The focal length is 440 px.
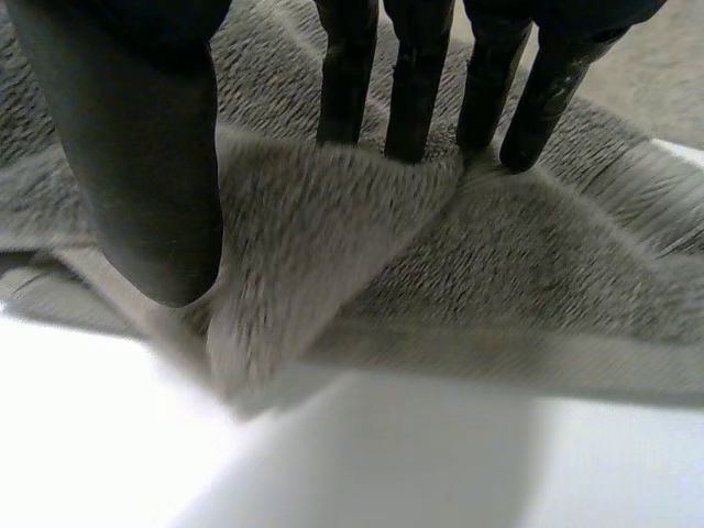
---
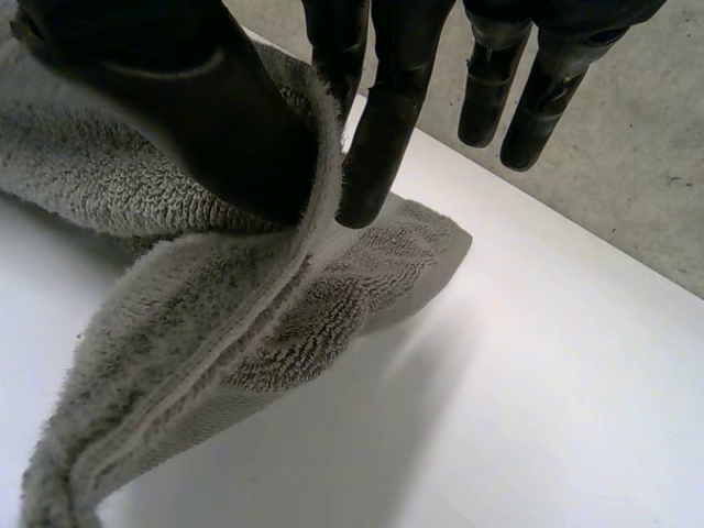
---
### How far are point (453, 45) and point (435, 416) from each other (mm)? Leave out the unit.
551

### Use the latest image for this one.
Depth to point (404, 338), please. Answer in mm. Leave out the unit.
307

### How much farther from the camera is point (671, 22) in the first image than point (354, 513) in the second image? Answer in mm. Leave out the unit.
319

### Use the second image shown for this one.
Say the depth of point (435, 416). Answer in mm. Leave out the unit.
268

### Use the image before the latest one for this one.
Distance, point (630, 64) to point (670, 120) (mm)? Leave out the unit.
89

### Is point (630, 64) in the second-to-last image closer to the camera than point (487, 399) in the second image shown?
no

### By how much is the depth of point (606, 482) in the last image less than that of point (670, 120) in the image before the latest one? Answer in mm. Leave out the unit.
282

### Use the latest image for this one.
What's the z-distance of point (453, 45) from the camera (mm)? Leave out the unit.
624

